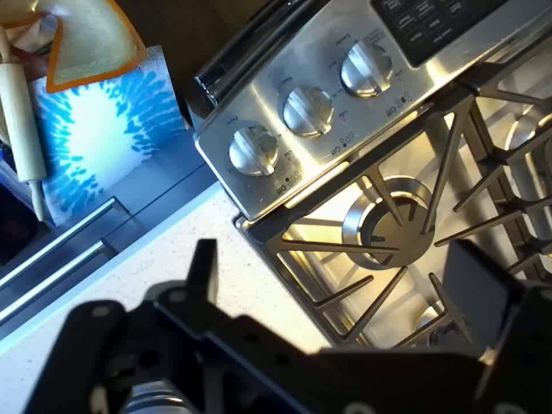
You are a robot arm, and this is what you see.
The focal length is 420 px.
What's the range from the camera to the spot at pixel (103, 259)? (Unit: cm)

51.8 centimeters

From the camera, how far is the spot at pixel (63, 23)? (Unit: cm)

86.0 centimeters

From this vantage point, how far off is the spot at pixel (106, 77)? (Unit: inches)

34.6 inches

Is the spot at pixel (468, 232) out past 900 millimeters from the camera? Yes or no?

No

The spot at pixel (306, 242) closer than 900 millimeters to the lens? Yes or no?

Yes

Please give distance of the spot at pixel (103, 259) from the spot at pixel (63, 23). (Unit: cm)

61.1 centimeters

